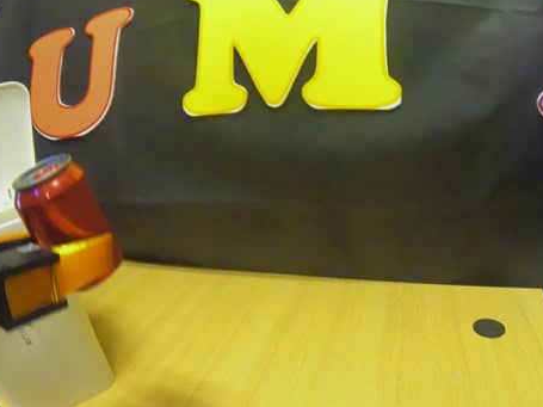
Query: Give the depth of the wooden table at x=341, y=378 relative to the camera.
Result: In this image, the depth of the wooden table at x=341, y=378 is roughly 17.2 inches.
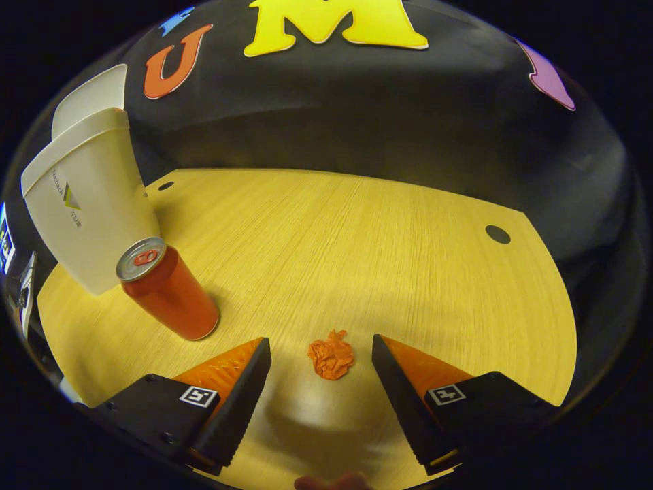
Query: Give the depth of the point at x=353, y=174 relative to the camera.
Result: In this image, the depth of the point at x=353, y=174 is roughly 18.1 inches.
